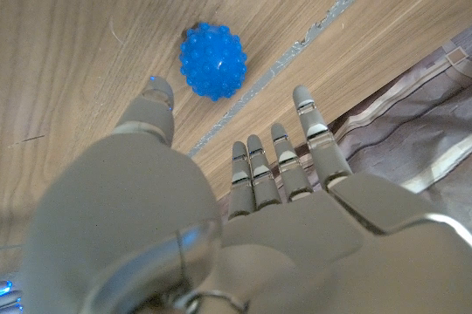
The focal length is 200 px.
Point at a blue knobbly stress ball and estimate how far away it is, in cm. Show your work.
Pixel: (212, 57)
Edges: (181, 61), (244, 61)
Apparent span = 244 − 181 = 63 px
True span ≈ 5.4 cm
Distance = focal length × true span / apparent span = 200 × 5.4 / 63 = 17.1 cm
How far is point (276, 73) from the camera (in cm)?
27.1
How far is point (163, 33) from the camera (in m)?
0.178
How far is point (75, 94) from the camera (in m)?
0.195
